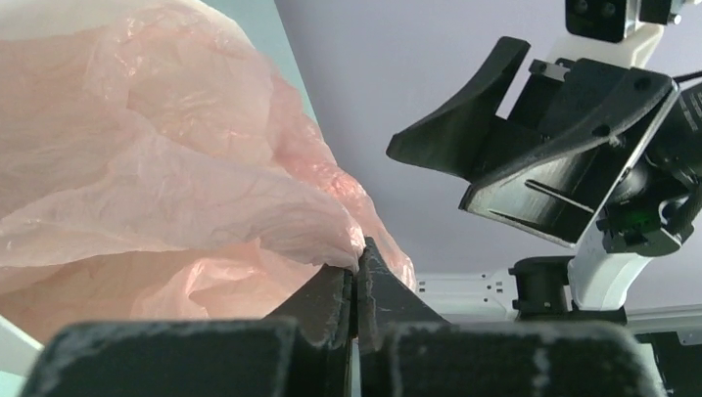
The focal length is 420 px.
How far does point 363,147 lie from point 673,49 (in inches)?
22.33

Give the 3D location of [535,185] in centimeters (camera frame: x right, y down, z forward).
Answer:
(9.5, -0.7, 21.4)

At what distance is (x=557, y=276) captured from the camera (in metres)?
0.557

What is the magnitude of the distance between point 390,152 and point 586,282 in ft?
1.170

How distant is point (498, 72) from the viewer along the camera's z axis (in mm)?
269

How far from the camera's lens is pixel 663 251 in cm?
33.7

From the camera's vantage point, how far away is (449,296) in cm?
66.6

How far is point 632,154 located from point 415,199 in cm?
68.4

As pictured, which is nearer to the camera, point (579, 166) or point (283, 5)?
point (579, 166)

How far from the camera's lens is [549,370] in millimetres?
31

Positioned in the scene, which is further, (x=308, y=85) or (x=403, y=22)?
(x=308, y=85)

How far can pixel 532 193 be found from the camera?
0.216m

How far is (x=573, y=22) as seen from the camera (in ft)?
0.870

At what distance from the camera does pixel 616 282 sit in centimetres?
45.1

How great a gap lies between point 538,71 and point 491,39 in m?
0.520

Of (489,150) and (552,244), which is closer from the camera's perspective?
(489,150)

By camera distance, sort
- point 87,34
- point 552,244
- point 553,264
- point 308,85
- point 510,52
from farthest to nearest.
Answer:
point 308,85
point 552,244
point 553,264
point 510,52
point 87,34

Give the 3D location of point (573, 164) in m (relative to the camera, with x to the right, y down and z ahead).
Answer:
(0.120, -0.018, 0.223)

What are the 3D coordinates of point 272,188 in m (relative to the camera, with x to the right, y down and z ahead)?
(-0.024, -0.003, 0.128)

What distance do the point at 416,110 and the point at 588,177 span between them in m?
0.633

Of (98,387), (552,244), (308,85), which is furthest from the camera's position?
(308,85)

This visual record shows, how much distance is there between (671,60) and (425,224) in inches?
20.26

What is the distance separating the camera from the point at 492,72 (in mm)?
272
